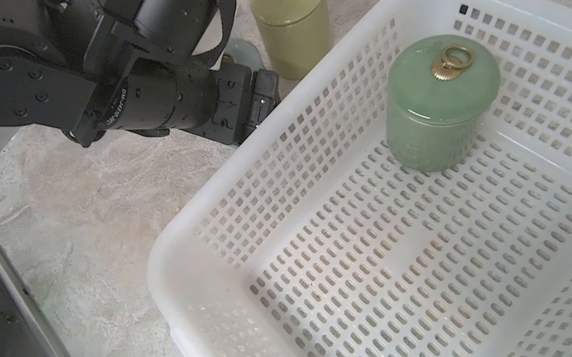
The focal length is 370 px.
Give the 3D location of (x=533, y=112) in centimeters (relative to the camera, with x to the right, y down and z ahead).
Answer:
(21.3, -5.3, 33.3)

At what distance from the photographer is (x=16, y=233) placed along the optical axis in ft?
1.534

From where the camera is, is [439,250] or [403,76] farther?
[439,250]

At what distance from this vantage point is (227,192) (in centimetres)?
29.6

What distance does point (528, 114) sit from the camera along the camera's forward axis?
34.1 cm

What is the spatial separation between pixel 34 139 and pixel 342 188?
0.463 meters

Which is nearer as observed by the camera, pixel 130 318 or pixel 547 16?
pixel 547 16

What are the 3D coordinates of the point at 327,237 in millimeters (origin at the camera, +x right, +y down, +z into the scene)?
(39, 54, 362)

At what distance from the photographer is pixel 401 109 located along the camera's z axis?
30.6 centimetres

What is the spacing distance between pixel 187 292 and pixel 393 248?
18.9 cm

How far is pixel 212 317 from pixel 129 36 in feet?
0.672

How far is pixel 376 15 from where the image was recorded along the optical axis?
0.322 metres

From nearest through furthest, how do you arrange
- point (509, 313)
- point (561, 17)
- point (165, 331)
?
point (561, 17) → point (509, 313) → point (165, 331)

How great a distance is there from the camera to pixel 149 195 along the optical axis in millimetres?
441

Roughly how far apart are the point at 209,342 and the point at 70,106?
7.04 inches

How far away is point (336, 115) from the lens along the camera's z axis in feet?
1.118

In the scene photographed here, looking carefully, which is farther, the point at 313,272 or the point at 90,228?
the point at 90,228

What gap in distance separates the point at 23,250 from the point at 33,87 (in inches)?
14.03

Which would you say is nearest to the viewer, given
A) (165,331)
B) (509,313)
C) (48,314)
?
(509,313)

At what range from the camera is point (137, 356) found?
36.6cm

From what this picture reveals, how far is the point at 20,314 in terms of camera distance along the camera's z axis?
1.329 ft

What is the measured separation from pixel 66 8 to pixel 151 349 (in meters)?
0.299

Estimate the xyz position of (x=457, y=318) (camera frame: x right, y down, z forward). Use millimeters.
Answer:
(142, 110, 316)
